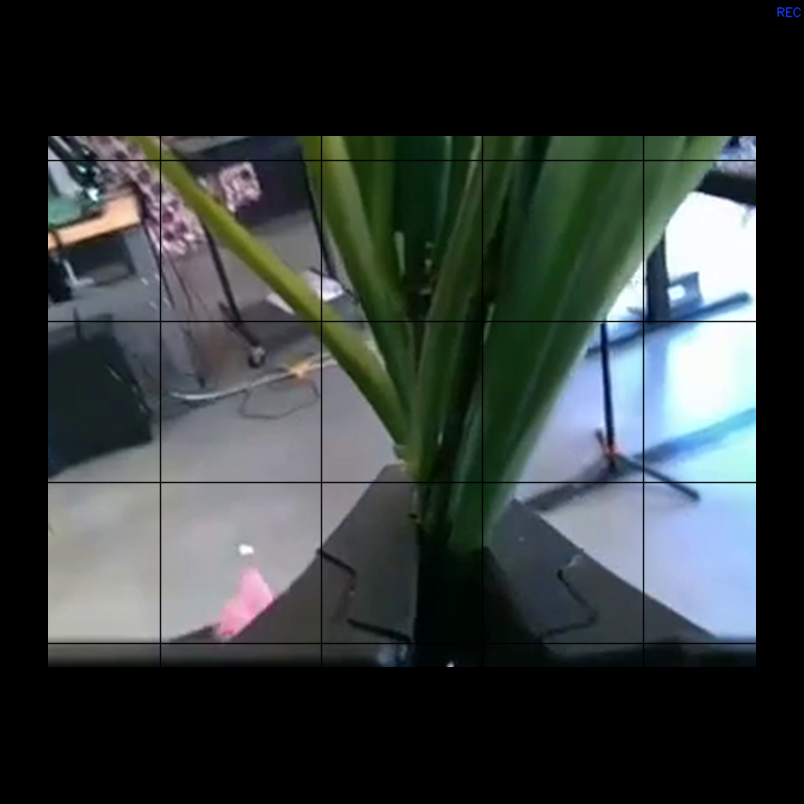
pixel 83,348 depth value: 2.43 meters
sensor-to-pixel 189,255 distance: 3.28 meters
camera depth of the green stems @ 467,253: 0.08 meters
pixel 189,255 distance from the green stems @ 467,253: 3.43 meters
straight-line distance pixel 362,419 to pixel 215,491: 0.57 meters
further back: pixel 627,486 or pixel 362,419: pixel 362,419
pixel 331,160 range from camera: 0.09 meters
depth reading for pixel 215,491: 2.31 meters
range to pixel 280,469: 2.34 meters
